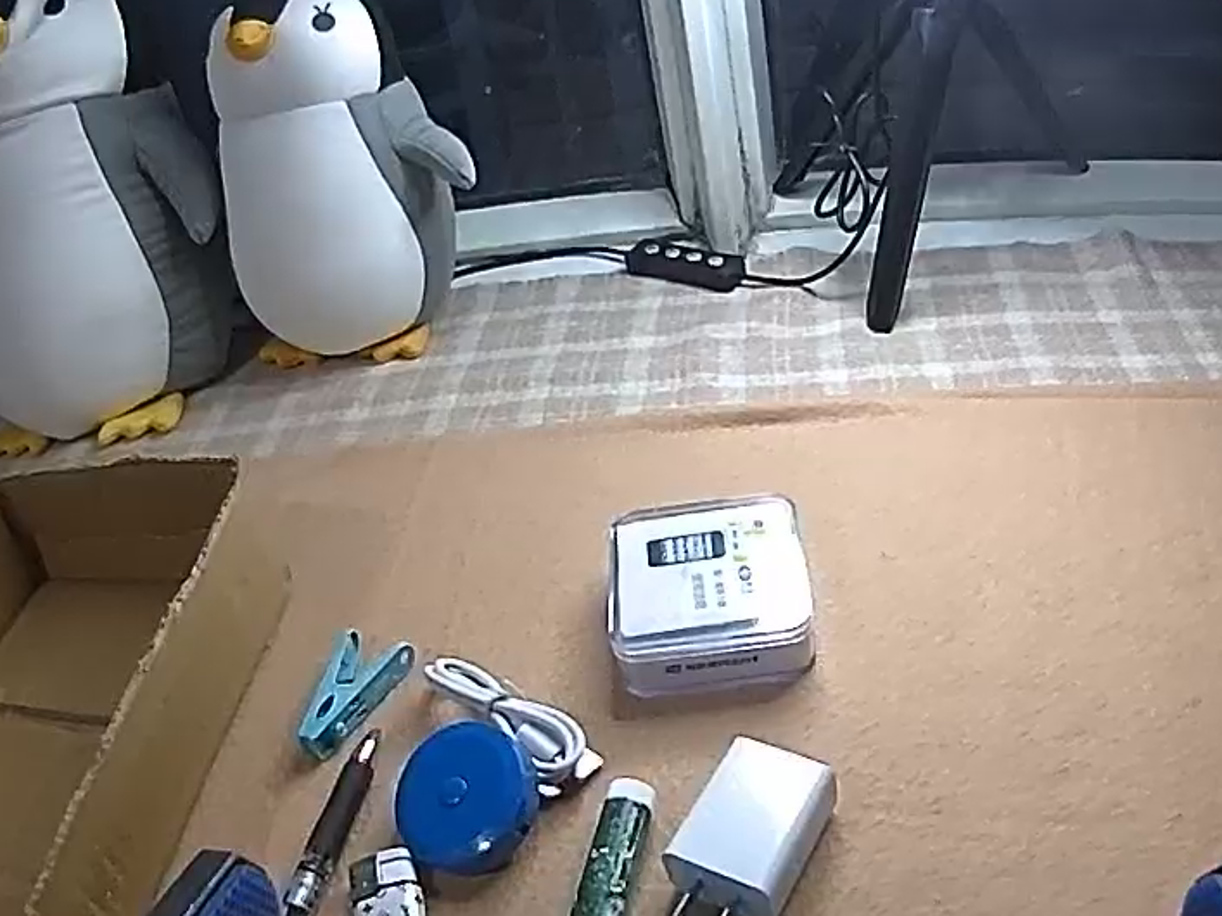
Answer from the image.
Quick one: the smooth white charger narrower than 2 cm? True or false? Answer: false
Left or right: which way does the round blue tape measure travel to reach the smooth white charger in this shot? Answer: right
